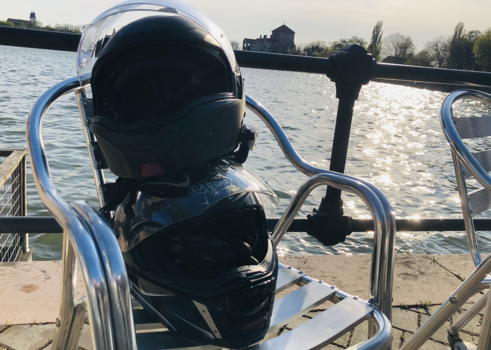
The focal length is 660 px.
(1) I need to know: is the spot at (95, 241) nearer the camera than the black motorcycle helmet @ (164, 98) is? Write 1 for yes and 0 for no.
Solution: 1
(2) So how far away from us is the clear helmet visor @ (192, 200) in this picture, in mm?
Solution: 1057 mm.
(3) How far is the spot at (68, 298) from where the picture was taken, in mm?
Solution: 1186 mm.
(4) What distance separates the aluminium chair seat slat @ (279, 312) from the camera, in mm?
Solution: 1224 mm.
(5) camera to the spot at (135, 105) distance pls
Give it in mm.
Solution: 1110 mm.
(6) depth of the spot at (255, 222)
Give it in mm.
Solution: 1154 mm.
